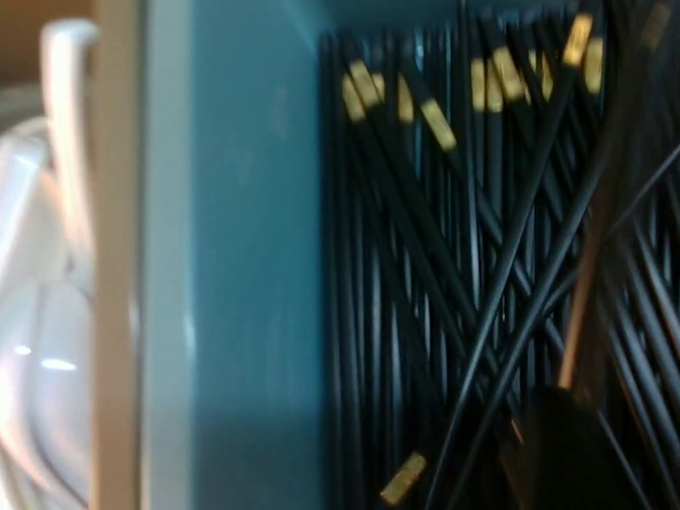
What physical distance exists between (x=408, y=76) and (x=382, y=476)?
0.505 feet

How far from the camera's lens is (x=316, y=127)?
26.4 centimetres

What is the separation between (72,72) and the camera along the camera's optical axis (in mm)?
204

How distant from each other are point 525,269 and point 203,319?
0.380 ft

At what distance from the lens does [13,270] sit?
0.224 meters

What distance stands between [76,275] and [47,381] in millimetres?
36

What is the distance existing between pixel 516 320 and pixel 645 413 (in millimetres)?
53

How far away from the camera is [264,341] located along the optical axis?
8.43 inches

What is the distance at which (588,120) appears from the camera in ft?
0.759

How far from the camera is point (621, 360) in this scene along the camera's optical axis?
8.36 inches

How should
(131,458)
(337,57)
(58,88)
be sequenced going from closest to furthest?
1. (131,458)
2. (58,88)
3. (337,57)

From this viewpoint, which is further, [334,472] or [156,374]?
[334,472]

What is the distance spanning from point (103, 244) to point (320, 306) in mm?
94

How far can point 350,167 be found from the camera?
0.257 meters

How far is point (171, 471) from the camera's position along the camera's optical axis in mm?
170

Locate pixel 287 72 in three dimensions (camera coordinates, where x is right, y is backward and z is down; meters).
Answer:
(-0.019, -0.246, -0.069)

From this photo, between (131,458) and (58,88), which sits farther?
(58,88)

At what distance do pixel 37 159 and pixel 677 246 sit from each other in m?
0.224

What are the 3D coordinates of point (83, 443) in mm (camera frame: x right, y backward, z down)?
(-85, -223, 63)

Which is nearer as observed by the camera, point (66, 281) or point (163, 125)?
point (163, 125)

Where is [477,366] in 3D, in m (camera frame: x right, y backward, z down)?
(0.049, -0.227, 0.040)

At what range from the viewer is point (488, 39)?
0.245 m

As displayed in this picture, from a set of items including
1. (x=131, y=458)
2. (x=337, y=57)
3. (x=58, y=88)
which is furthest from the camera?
(x=337, y=57)
